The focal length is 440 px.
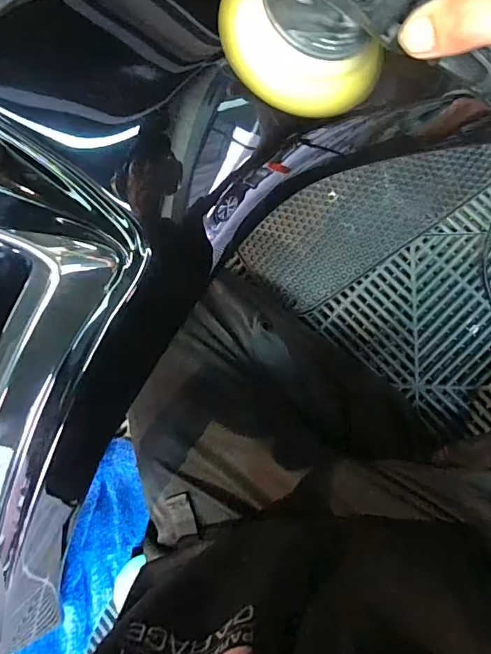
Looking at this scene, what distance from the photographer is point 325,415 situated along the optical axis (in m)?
0.510

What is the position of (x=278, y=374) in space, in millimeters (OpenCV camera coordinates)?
(41, 47, 502)

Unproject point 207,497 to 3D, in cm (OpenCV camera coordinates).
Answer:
(-3.4, 17.0, 50.7)

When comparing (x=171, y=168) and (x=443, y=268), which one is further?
(x=443, y=268)

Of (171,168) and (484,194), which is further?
(484,194)

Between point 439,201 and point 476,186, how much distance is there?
5.1 cm

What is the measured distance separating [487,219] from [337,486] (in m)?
0.374

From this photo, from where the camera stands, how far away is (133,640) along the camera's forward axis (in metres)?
0.284

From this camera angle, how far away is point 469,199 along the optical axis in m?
0.524

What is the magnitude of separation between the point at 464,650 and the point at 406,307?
385 mm

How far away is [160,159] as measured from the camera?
380 mm

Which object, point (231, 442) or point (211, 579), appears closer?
point (211, 579)

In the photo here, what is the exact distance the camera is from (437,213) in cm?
53.6

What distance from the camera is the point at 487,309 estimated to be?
538mm

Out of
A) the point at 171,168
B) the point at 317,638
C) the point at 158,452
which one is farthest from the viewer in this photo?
the point at 158,452

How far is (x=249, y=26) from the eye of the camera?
0.866 ft

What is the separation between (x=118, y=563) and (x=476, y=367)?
1.737ft

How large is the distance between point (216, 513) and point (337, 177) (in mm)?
422

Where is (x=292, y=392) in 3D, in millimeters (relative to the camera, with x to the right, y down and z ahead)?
(56, 67, 503)

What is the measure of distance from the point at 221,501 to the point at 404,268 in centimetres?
35.0

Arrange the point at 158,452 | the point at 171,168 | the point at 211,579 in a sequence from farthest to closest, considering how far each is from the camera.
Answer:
the point at 158,452
the point at 171,168
the point at 211,579

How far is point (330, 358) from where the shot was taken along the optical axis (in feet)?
1.894

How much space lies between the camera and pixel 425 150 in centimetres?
53.7
